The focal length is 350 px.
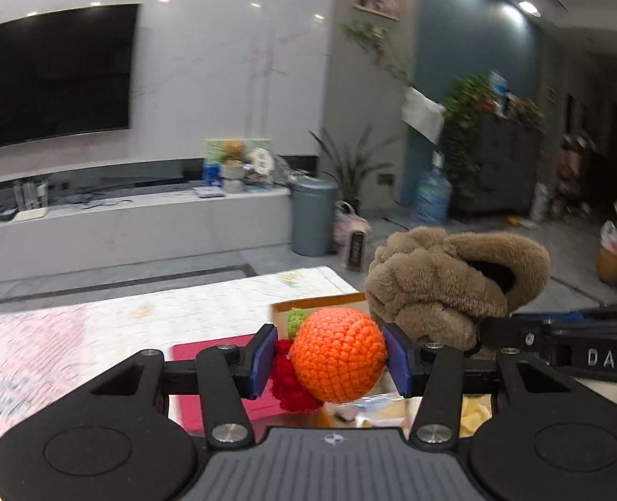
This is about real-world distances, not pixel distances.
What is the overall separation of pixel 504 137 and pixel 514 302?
9.702 ft

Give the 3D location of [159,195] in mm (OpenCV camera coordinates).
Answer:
(-789, -290, 1710)

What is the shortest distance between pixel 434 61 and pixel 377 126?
771mm

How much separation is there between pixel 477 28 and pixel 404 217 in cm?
188.0

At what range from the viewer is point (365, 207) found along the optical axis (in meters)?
2.50

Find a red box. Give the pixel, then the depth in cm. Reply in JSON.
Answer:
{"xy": [190, 408], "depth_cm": 24.2}

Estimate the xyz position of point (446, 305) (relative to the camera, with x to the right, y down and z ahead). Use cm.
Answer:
(6.6, 2.7, 15.8)

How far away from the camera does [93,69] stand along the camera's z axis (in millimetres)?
1292

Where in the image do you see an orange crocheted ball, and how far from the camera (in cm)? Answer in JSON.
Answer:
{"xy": [338, 355], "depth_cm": 11.3}

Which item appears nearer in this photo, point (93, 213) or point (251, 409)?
point (251, 409)

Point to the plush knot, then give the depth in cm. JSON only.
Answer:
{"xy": [445, 283], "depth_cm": 15.2}

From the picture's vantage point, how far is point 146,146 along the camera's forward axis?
1.66 metres

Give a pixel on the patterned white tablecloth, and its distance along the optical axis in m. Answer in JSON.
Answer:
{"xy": [76, 348], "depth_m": 0.438}

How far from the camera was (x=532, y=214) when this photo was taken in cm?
298.8

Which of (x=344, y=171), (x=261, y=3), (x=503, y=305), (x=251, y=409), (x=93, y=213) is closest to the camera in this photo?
(x=503, y=305)

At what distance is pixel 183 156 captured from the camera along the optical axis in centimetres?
178.3

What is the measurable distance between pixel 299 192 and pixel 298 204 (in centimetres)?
6.6

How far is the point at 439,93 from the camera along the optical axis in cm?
239.8

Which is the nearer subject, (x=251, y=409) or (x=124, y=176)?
(x=251, y=409)

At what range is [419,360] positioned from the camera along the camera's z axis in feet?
0.32

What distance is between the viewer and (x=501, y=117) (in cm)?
240.2
